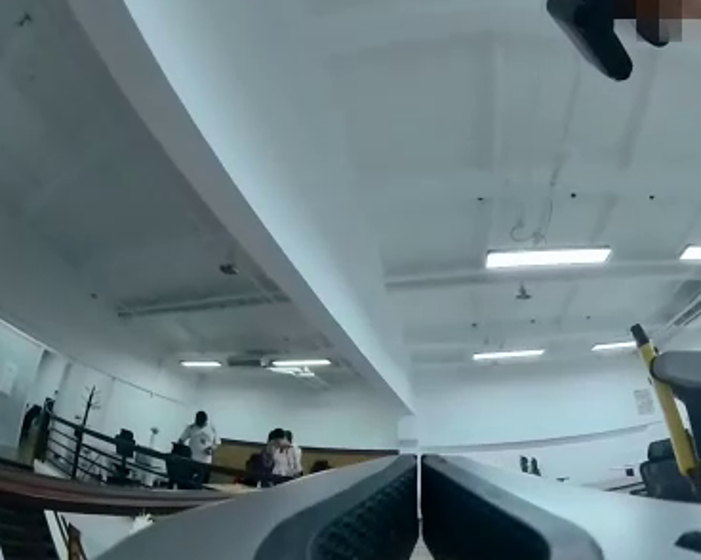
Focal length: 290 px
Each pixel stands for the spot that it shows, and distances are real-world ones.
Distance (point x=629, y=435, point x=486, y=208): 18.8 feet.
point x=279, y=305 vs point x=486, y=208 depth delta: 6.0 feet.
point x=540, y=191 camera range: 8.9 feet.
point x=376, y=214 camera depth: 11.0 feet.
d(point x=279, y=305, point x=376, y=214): 7.9 feet.
